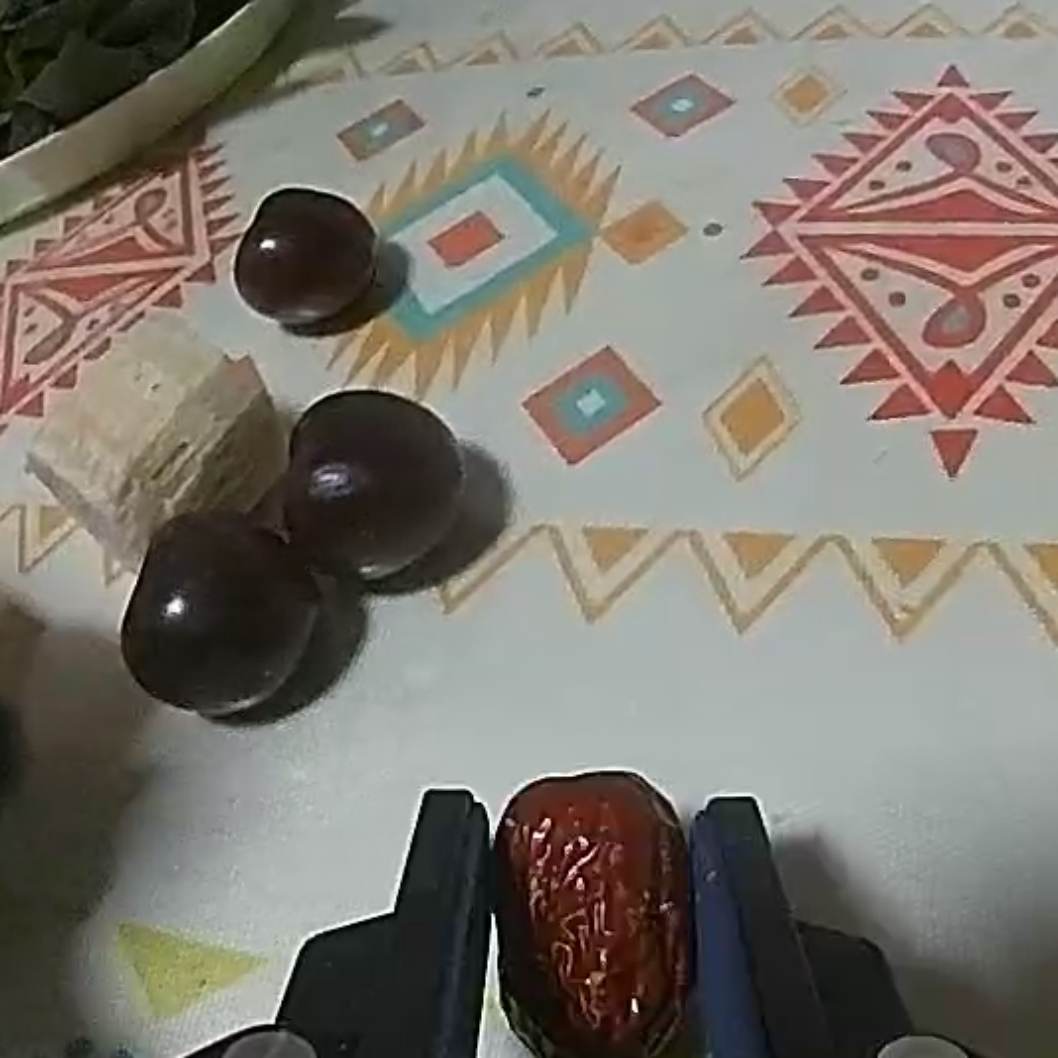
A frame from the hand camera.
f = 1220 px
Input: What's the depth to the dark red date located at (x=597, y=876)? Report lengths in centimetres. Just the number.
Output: 11
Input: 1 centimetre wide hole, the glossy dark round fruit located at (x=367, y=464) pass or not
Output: No.
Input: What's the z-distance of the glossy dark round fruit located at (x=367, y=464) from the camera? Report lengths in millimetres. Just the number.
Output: 164
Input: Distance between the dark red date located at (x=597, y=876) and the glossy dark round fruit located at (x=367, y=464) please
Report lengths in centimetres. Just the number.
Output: 7
